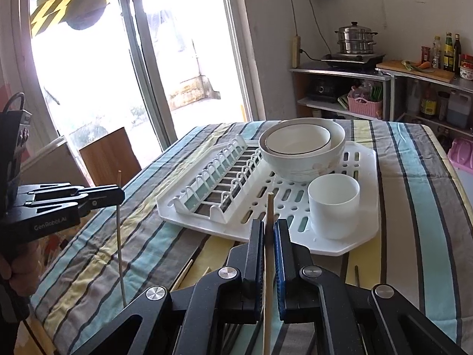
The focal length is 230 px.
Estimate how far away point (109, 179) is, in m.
1.04
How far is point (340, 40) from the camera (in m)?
1.33
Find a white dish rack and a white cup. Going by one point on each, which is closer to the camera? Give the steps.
White dish rack: pixel (222, 191), depth ≈ 42.7 cm
White cup: pixel (334, 195), depth ≈ 31.0 cm
Comparison: 31.0 < 42.7
Answer: white cup
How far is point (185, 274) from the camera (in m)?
0.29
